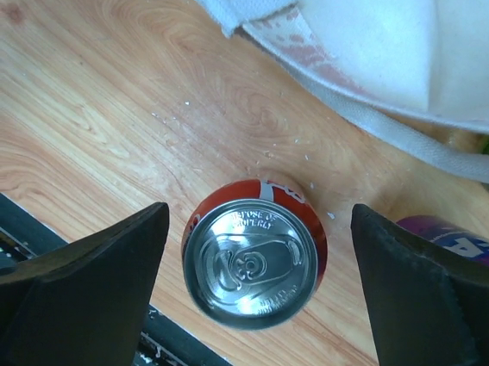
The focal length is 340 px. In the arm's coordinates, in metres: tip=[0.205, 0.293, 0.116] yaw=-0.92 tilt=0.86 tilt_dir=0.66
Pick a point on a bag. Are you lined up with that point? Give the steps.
Bag: at (445, 46)
Going straight down, the gripper lands at: (259, 213)
Offset right in the picture: about 0.110 m
Offset up in the picture: about 0.093 m
Picture right, in the arm's axes = (cos(yaw), sin(yaw)) = (cos(-0.92), sin(-0.92)) = (0.606, -0.796)
Picture up, in the arm's axes = (-sin(yaw), cos(yaw)) = (0.796, 0.606)
Move = offset right * picture right + offset up * picture up = 0.110 * (0.606, -0.796) + 0.093 * (0.796, 0.606) = (0.141, -0.031) m
Goal = tip + move = (0.205, 0.293) + (0.141, -0.031) = (0.346, 0.262) m
Length of the move = sqrt(0.141^2 + (-0.031)^2) = 0.144 m
Lined up (within 0.02 m)? 0.144 >= 0.02, so no
